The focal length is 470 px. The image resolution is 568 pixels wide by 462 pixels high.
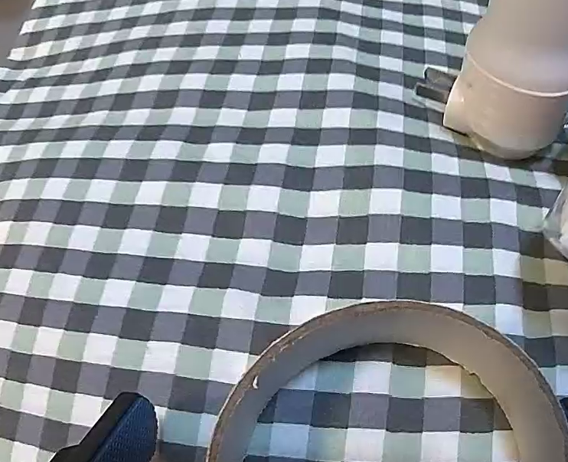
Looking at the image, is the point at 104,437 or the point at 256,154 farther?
the point at 256,154

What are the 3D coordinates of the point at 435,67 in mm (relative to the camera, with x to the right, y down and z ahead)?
(63, -71, 188)

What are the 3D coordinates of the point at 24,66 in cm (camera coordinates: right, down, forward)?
(-14.0, -8.9, 21.5)

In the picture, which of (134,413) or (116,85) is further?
(116,85)

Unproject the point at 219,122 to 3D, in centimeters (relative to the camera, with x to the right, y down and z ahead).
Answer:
(-2.5, -4.1, 17.5)

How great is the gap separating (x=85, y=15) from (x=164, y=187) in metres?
0.137

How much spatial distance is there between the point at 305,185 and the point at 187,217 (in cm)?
4.1

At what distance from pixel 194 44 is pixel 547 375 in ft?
0.631

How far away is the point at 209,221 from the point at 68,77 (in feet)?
0.386

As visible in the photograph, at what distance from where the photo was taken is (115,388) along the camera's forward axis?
12.7cm

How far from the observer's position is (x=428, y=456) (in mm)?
109

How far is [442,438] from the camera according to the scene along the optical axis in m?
0.111

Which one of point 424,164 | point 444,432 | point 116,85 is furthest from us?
point 116,85

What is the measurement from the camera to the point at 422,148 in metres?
0.161

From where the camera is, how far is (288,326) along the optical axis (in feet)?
0.435

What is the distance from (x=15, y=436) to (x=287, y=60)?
0.172 metres

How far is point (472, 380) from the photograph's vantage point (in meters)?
0.118

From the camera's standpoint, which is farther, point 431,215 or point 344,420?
point 431,215

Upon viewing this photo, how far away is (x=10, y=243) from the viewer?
15.5 cm

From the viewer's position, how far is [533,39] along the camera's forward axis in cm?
12.3

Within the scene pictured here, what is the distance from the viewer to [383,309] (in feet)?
0.367

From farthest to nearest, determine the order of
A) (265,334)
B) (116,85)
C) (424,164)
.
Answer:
1. (116,85)
2. (424,164)
3. (265,334)

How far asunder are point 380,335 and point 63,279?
0.104 m
